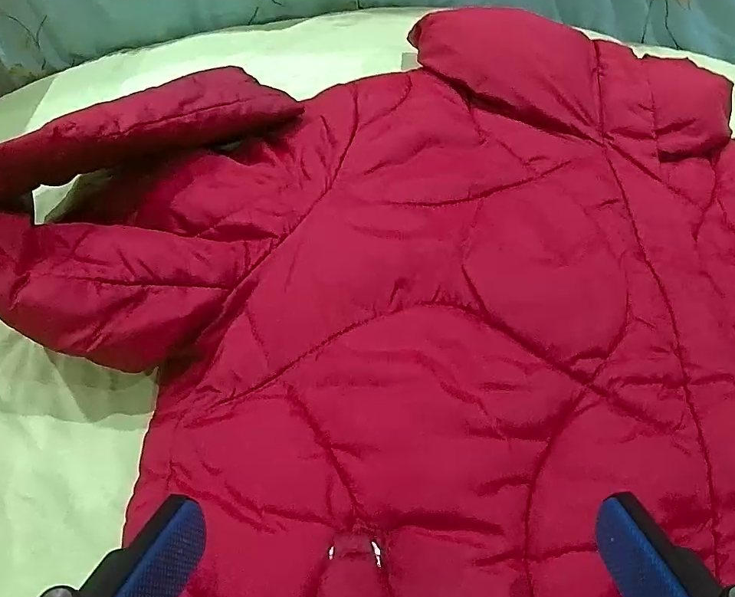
Prompt: Estimate how far the spot at column 390, row 402 lies from the spot at column 243, row 75 in the physical scene. Answer in cm. Roughly is fine. Just the number.
Response: 25

Prompt: Judging from the image, how far is the spot at column 648, row 204 from the spot at column 83, row 565 (cm)? Roughly is fine. Just the number.
Response: 36

Prompt: What depth does the camera see the spot at column 424, row 386 at (cm)? Roughly is fine. Just the number.
Response: 17

Prompt: What depth would a depth sensor at the camera report for the spot at column 243, row 75 (cm)? Roughly is fine. Just the number.
Response: 29

Prompt: The spot at column 54, row 193 is how far from the spot at column 174, row 37 (cm)? Roughly is fine. Just the number.
Response: 22

Prompt: distance from camera to the spot at column 648, row 204 (cm)? Roughly is fine. Just the number.
Response: 24

